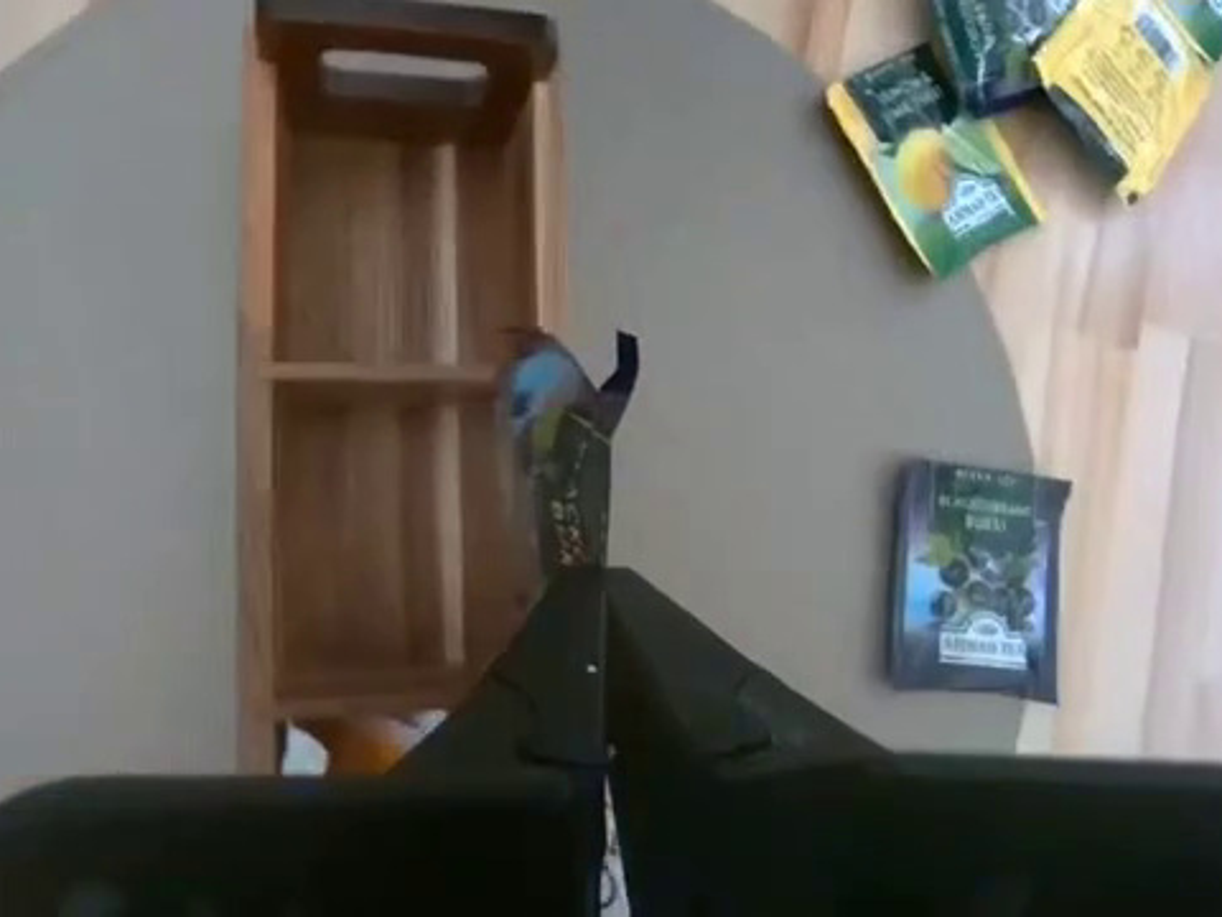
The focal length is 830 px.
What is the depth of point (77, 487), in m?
0.224
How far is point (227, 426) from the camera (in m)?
0.233
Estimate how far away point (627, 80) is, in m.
0.266
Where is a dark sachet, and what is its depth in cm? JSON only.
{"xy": [976, 518], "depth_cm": 27.4}
